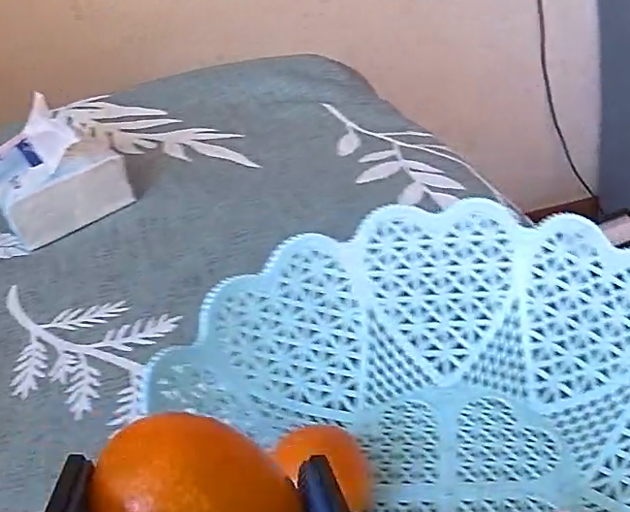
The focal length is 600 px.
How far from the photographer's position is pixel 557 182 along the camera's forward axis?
1566mm

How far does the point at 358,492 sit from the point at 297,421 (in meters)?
0.052

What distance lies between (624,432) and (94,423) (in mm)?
232

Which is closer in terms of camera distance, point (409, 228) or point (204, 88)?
point (409, 228)

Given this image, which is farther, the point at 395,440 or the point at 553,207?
the point at 553,207

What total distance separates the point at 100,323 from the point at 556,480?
24.9 cm

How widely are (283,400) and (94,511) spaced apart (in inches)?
5.55

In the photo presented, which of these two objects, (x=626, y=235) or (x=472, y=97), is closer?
(x=626, y=235)

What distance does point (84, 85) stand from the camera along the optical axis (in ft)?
3.666

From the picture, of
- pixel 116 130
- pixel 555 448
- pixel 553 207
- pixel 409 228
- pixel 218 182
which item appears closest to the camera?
pixel 555 448

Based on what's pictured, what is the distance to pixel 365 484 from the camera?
0.195m

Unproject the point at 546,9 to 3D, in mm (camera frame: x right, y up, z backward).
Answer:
(586, 603, -1299)

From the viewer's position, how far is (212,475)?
9.9cm

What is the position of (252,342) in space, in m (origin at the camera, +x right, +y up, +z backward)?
(-0.025, -0.035, -0.240)

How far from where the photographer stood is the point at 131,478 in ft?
0.322

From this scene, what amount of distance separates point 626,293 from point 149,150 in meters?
0.402

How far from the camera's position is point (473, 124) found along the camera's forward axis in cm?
140.6

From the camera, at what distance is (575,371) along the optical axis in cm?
22.5

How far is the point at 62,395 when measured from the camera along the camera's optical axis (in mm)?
275

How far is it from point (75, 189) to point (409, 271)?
0.836ft

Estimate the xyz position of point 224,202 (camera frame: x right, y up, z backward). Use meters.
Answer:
(-0.062, 0.037, -0.409)

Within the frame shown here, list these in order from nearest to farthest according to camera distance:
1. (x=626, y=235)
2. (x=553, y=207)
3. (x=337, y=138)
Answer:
(x=337, y=138) < (x=626, y=235) < (x=553, y=207)

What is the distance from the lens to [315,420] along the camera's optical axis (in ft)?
0.787
